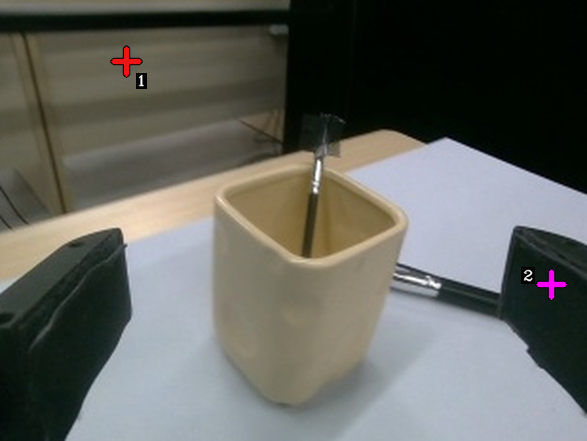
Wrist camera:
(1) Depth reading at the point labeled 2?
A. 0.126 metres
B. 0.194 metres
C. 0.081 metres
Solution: C.
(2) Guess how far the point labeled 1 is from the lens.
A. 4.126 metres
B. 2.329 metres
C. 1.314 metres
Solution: C.
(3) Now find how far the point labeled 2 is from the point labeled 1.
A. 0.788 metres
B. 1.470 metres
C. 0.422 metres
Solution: B.
